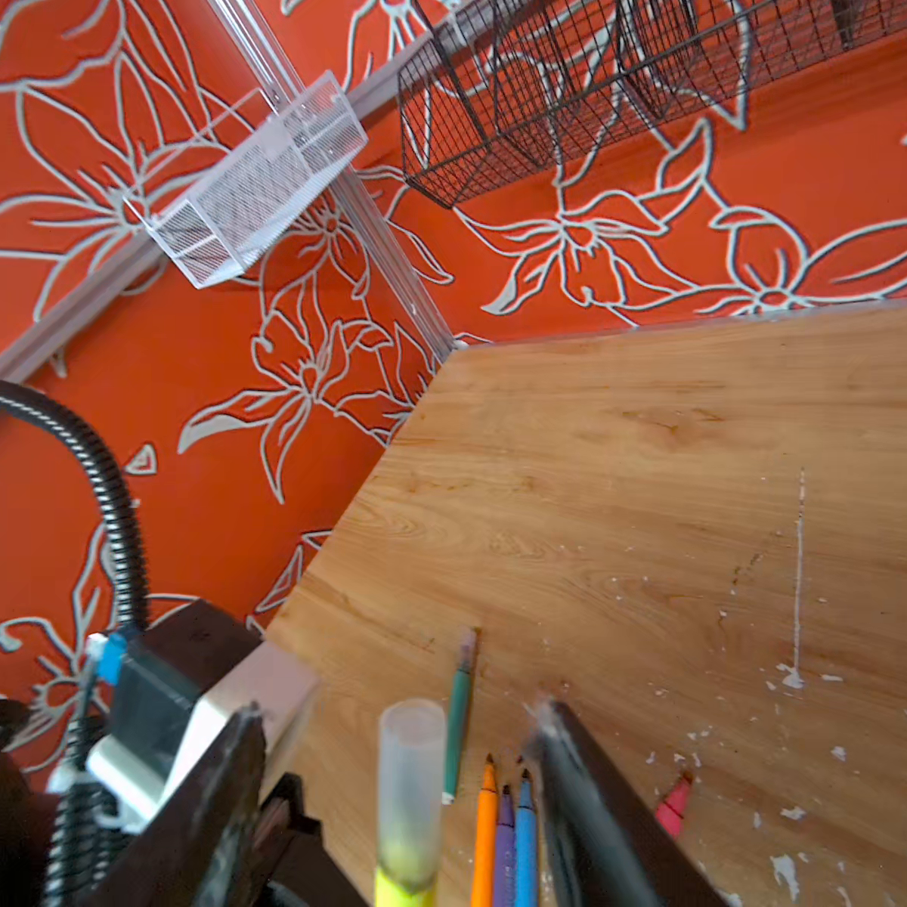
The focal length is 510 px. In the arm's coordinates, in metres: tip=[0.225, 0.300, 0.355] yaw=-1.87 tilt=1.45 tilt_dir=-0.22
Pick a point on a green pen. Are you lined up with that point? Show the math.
Green pen: at (471, 634)
Going straight down, the gripper lands: below the image
Error right in the image ≈ -0.134 m
Error up in the image ≈ 0.259 m
Image right, in the arm's axes = (cos(yaw), sin(yaw)) = (cos(-1.87), sin(-1.87)) = (-0.295, -0.956)
Image up, in the arm's axes = (-sin(yaw), cos(yaw)) = (0.956, -0.295)
Move = error right * image right + error up * image up = -0.134 * (-0.295, -0.956) + 0.259 * (0.956, -0.295) = (0.287, 0.052) m
New position = tip + move = (0.225, 0.300) + (0.287, 0.052) = (0.512, 0.352) m
Length of the move = sqrt(0.287^2 + 0.052^2) = 0.292 m
Lined up (within 0.02 m)? 0.292 >= 0.02, so no
